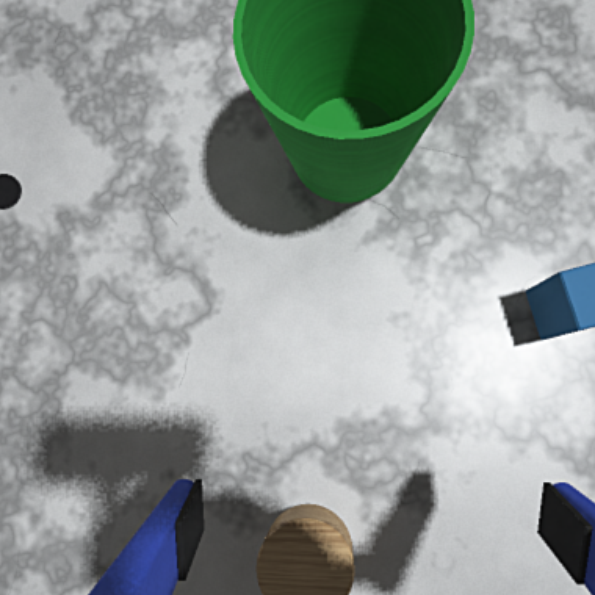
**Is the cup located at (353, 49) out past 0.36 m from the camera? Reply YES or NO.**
NO

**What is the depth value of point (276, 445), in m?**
0.221 m

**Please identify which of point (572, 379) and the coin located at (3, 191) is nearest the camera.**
Point (572, 379)

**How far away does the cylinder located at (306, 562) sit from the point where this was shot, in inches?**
7.2 in

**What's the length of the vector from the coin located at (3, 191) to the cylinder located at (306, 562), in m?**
0.239 m

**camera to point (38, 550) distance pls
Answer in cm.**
22.0 cm

